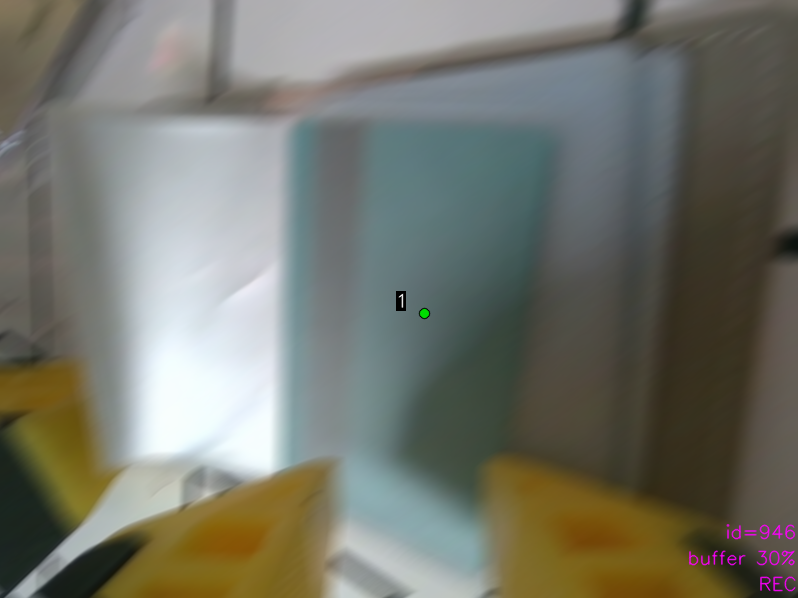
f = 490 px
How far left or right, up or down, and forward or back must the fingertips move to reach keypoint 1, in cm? Right: 0.3 cm, up: 2.8 cm and forward: 1.8 cm
